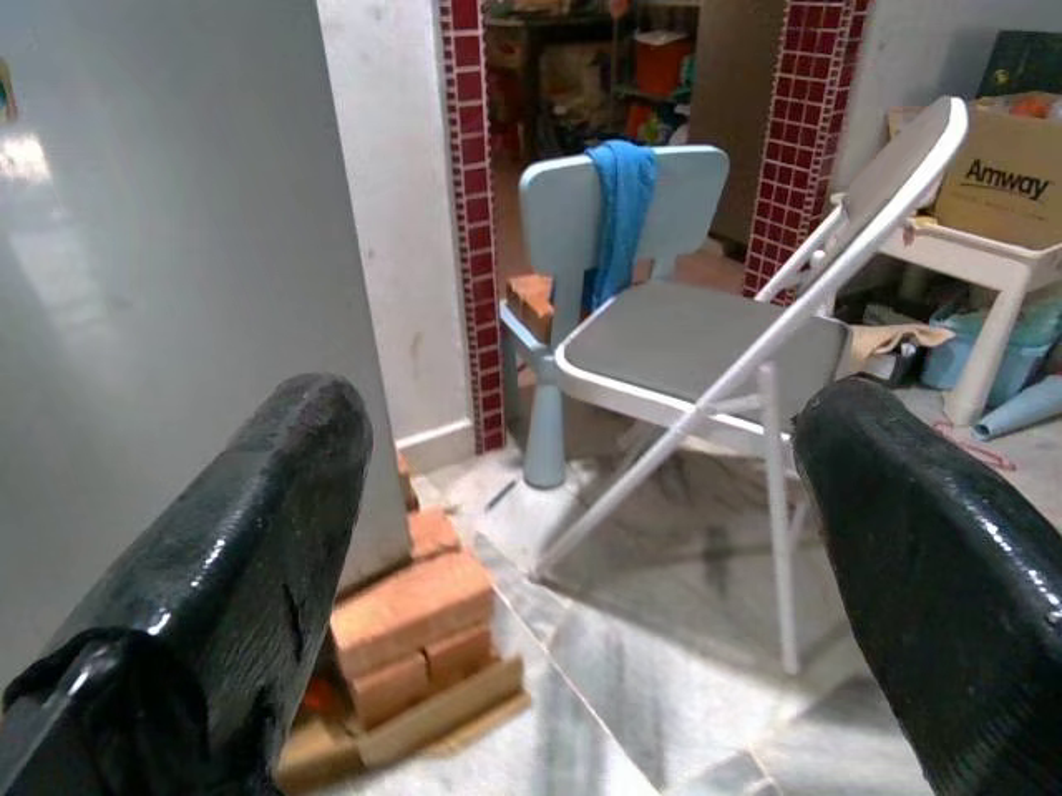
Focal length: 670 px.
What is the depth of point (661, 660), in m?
1.004
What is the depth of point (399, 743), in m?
0.872
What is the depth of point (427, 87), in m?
1.067
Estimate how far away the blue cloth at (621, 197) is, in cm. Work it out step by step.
Actual span: about 23.9 cm
Edges: (621, 141), (621, 289)
Span in the image = 289 - 141 = 148 px
Distance = focal length * actual span / span in the image = 670 * 23.9 / 148 = 108.2 cm
